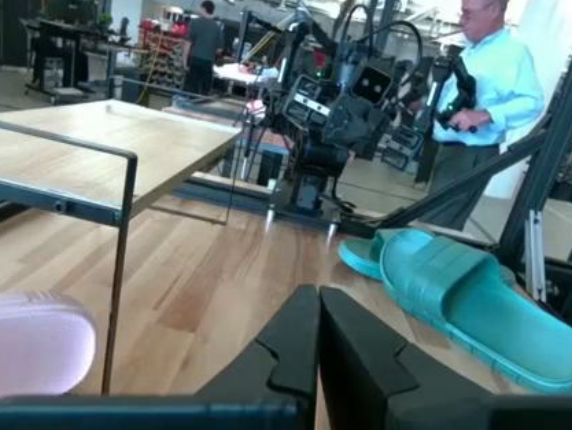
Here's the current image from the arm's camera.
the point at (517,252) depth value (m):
0.75
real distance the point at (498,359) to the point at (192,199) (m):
0.52
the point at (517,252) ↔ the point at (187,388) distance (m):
0.63
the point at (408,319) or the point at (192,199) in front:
point at (408,319)
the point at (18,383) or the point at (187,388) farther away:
point at (187,388)
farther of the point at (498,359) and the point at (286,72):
point at (286,72)
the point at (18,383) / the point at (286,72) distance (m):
0.54
